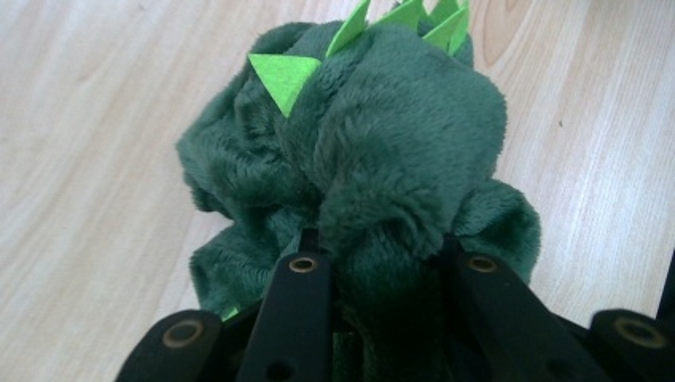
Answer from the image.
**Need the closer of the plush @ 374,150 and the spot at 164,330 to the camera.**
spot at 164,330

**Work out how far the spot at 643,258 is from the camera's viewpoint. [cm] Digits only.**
19.6

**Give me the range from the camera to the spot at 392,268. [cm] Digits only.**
8.1

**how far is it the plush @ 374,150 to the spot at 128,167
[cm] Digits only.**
17.5

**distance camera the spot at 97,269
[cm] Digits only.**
19.3

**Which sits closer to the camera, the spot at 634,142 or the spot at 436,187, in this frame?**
spot at 436,187

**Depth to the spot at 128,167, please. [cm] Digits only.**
20.0

